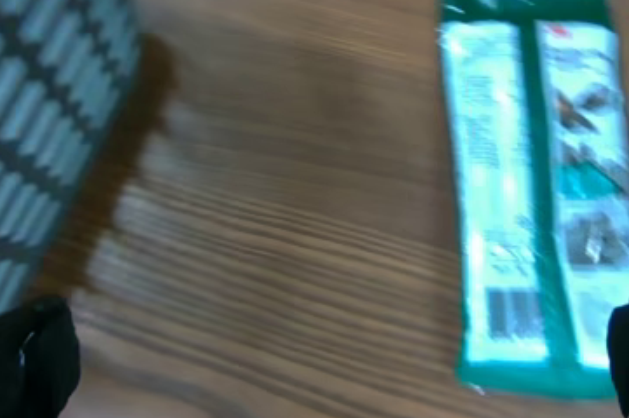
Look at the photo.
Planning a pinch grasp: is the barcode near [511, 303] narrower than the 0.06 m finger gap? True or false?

true

